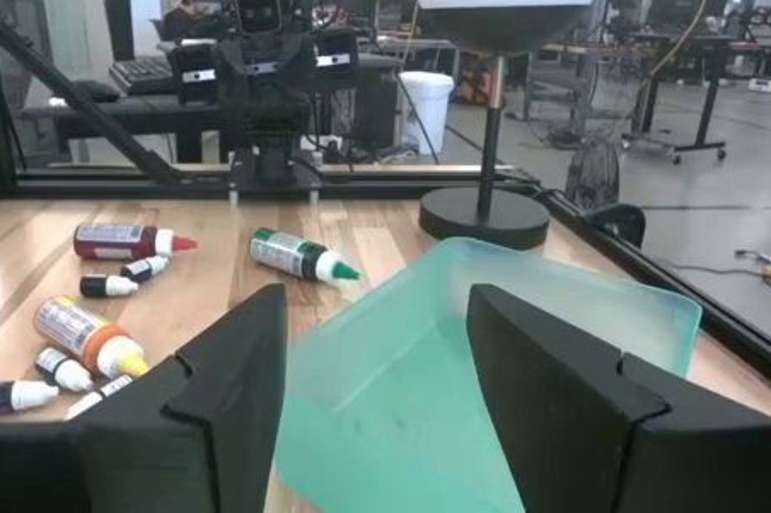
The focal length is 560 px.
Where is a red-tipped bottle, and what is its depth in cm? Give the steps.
Pixel: (106, 241)
Edges: (74, 242), (195, 242)
Size in pixels = 195 - 74 = 121 px
True size ≈ 11.8 cm
Depth = focal length × true size / size in pixels = 560 × 11.8 / 121 = 54.6 cm
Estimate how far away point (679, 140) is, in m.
4.442
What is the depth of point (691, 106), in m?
4.576
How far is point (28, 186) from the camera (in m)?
0.731
